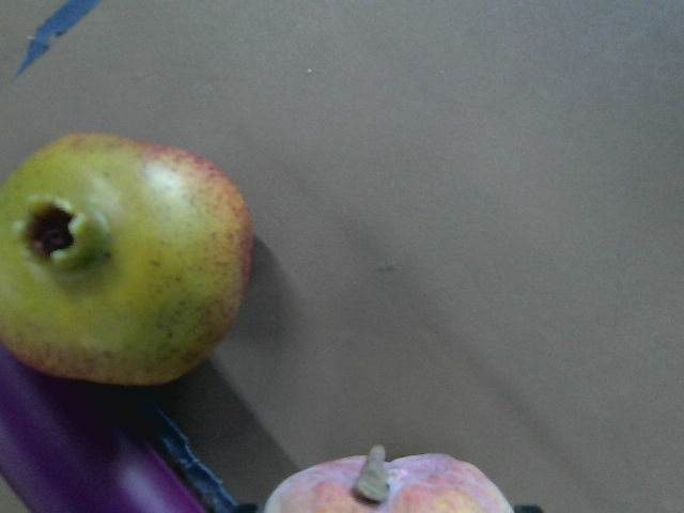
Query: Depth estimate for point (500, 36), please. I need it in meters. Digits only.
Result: 0.190
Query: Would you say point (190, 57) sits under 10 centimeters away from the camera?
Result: No
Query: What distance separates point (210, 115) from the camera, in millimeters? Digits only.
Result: 198
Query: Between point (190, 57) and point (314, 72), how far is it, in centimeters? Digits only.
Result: 5.1
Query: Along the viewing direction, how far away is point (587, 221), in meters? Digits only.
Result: 0.184
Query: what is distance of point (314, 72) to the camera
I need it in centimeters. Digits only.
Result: 19.6
